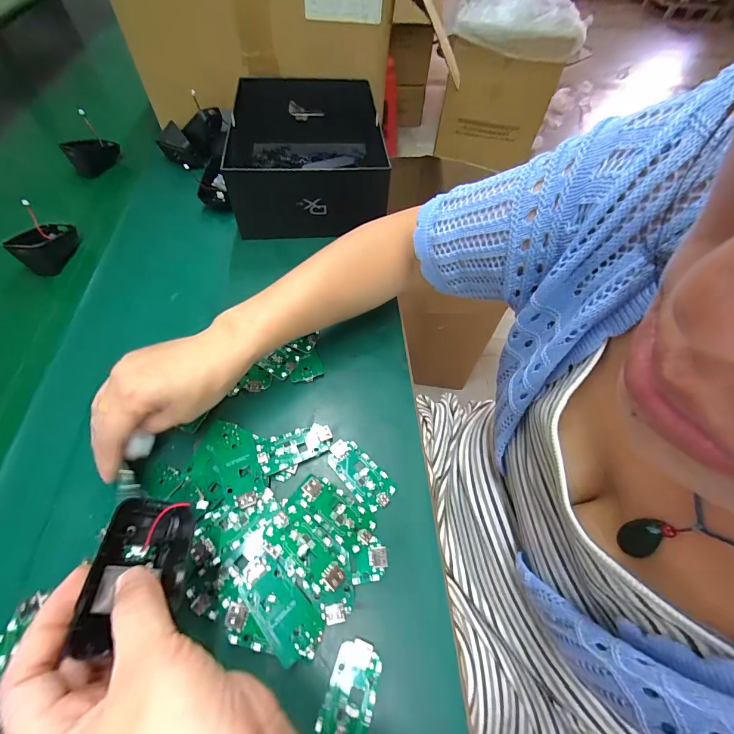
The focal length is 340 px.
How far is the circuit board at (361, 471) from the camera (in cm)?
28.7
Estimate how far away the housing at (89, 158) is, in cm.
50.6
